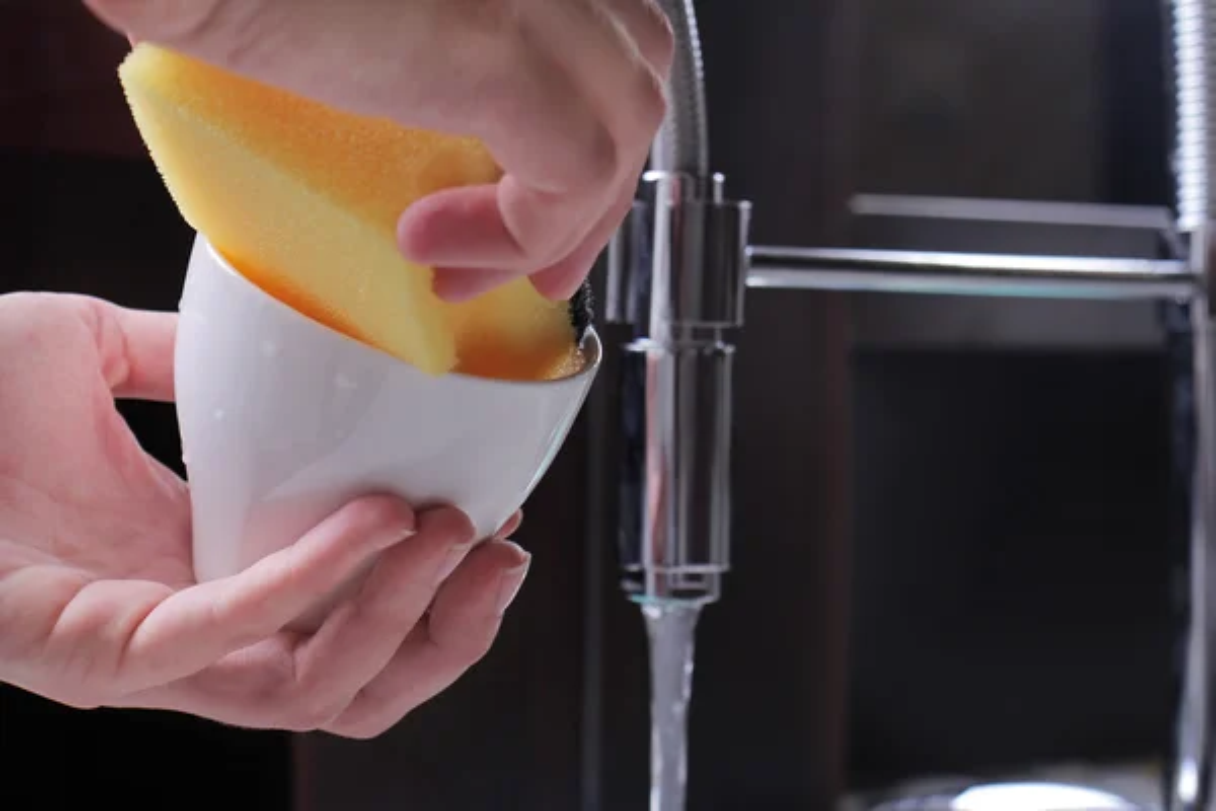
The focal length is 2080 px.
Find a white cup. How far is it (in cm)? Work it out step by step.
Pixel: (339, 426)
Edge pixels: (177, 406), (554, 451)
Span in the image = sqrt((554 - 177)^2 + (451 - 406)^2) = 380 px
Physical span: about 7.7 cm
Distance from the camera = focal length * physical span / span in the image = 2080 * 7.7 / 380 = 42.1 cm
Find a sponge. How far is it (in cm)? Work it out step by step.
Pixel: (335, 213)
Edge pixels: (120, 67), (570, 372)
Span in the image = sqrt((570 - 120)^2 + (372 - 67)^2) = 544 px
Physical span: about 10.6 cm
Distance from the camera = focal length * physical span / span in the image = 2080 * 10.6 / 544 = 40.5 cm
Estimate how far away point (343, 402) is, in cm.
41.3
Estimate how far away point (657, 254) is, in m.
0.578
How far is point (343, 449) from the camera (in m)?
0.419
